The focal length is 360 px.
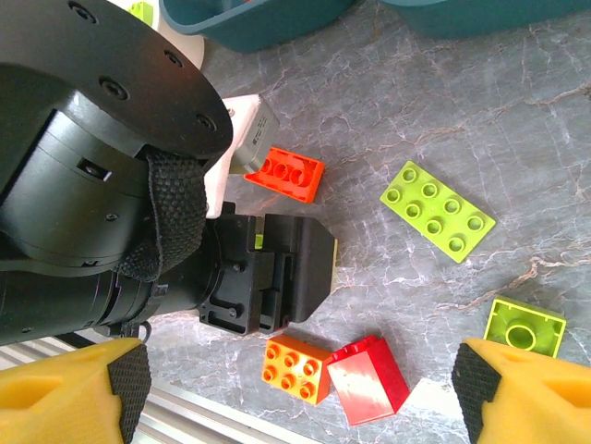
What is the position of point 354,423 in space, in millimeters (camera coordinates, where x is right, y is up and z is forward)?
(33, -123, 216)

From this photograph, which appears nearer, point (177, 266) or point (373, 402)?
point (177, 266)

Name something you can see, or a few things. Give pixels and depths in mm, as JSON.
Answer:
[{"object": "smooth blocky red brick", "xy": [369, 377], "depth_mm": 213}]

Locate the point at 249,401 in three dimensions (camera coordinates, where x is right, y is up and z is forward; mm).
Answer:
(-41, -152, 299)

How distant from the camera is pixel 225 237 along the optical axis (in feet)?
0.61

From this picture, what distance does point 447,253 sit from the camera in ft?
0.73

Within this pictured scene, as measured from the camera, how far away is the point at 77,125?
0.245ft

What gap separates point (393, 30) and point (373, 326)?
0.667ft

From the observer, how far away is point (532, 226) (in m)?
0.20

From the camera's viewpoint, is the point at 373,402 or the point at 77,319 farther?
the point at 373,402

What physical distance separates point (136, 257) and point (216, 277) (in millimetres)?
72

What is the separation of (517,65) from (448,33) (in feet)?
0.14

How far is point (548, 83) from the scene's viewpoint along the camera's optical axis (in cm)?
19.8

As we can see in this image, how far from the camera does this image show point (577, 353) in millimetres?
186

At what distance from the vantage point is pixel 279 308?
189 mm

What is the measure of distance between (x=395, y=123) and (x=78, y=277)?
20.4cm

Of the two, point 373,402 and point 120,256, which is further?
point 373,402

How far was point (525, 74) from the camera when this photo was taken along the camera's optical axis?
20.4 centimetres
